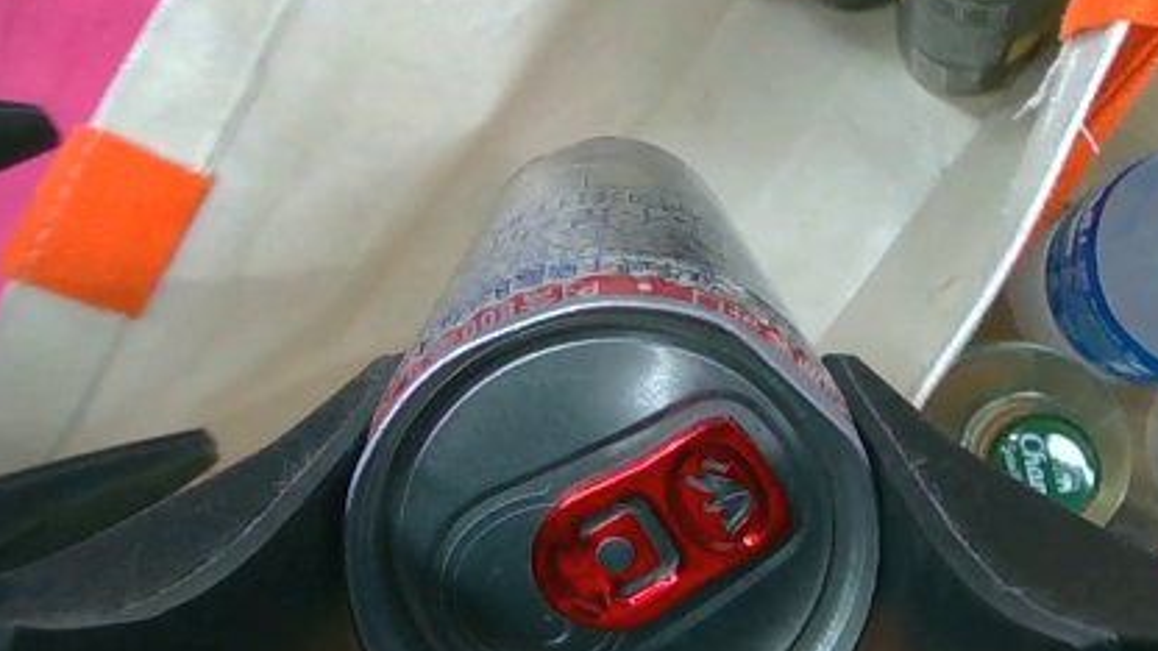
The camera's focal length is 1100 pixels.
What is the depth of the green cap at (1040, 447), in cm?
25.9
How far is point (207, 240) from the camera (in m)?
0.265
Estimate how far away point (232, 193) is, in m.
0.267
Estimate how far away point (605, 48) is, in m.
0.388
